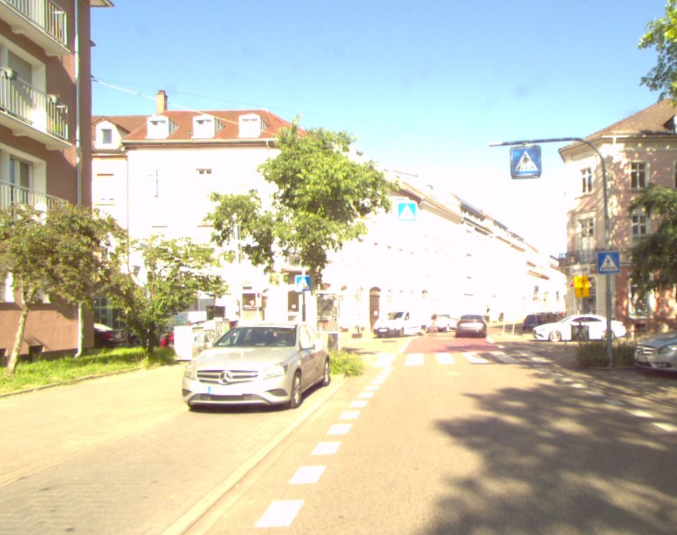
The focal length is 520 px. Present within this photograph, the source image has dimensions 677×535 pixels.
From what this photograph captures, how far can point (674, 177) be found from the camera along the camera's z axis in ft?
97.8

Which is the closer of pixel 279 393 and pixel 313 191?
pixel 279 393

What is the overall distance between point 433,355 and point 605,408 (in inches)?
449

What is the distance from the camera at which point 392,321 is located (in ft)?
109

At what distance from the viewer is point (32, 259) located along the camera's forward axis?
13.9 meters

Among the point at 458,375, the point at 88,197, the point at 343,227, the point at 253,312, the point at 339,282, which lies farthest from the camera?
the point at 339,282

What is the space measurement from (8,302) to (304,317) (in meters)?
19.6

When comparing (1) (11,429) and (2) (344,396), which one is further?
(2) (344,396)

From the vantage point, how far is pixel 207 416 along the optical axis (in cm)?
893

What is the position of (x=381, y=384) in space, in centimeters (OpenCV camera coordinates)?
(110, 274, 1206)

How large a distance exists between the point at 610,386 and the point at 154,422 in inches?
345

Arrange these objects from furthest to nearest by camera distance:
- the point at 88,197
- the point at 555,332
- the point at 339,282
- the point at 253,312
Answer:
the point at 339,282 > the point at 253,312 > the point at 555,332 > the point at 88,197

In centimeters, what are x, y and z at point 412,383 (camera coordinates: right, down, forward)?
(180, 270, 1190)

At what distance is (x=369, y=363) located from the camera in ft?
58.3

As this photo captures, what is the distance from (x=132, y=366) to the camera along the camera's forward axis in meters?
15.2

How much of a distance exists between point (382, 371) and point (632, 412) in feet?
26.5

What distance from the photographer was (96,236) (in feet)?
43.6

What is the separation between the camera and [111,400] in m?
10.7

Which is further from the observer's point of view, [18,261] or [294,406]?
[18,261]

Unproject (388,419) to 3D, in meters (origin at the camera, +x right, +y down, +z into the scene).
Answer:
(0.85, 2.38, 8.02)

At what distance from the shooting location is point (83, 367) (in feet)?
50.6

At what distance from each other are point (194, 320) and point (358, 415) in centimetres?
2245

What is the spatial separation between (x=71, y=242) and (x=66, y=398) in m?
3.53
